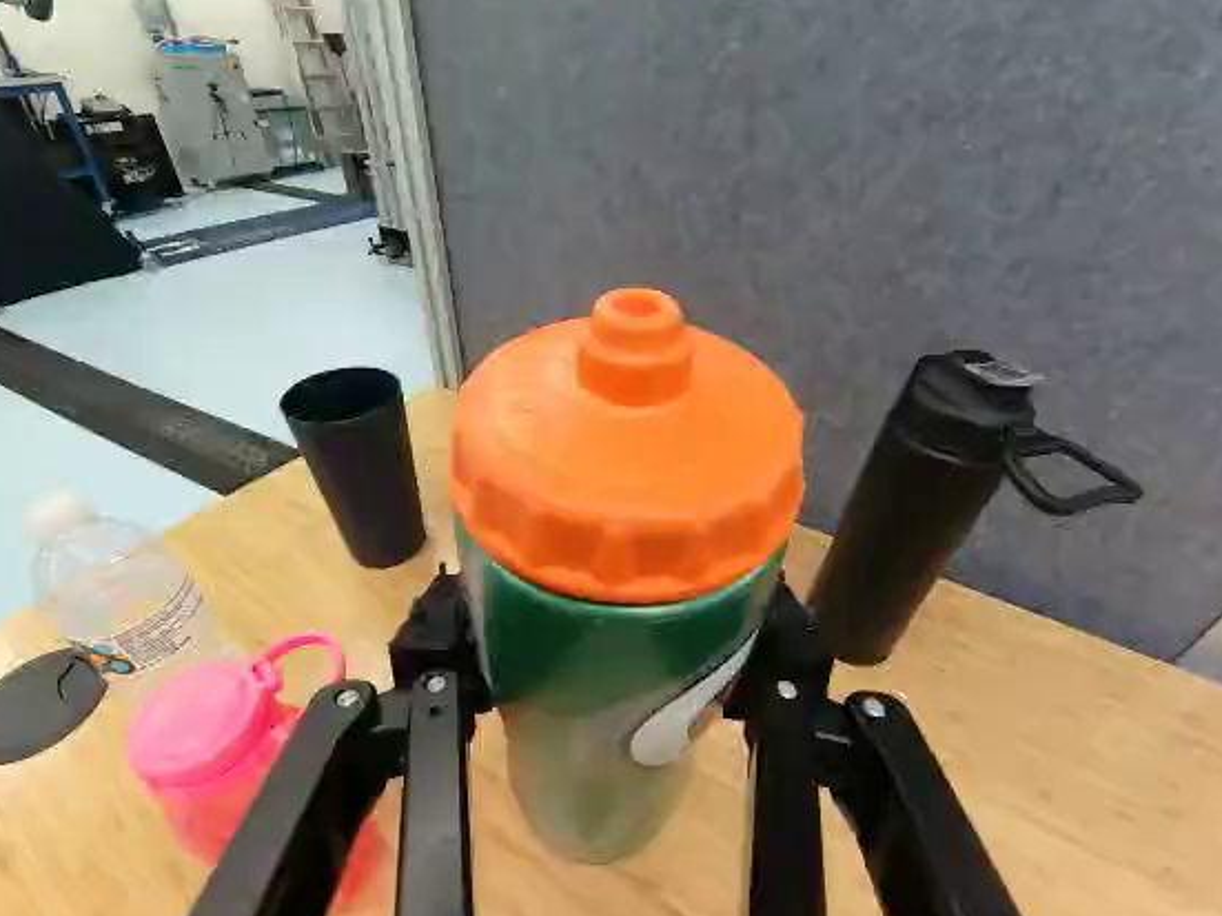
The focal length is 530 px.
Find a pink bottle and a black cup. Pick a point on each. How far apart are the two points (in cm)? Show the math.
Pink bottle: pixel (207, 735), depth ~ 20.7 cm
Black cup: pixel (375, 524), depth ~ 46.1 cm
Difference in the image plane ~ 7.0 cm
Depth difference = 46.1 - 20.7 = 25.4 cm
Total distance = sqrt(difference in the image plane**2 + depth difference**2) = sqrt(7.0**2 + 25.4**2) = 26.3 cm
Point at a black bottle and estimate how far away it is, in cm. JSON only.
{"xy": [956, 431], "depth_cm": 29.5}
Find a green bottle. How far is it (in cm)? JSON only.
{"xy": [626, 446], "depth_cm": 7.8}
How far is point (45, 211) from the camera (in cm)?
284.6
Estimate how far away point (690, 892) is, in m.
0.307
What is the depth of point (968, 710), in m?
0.397
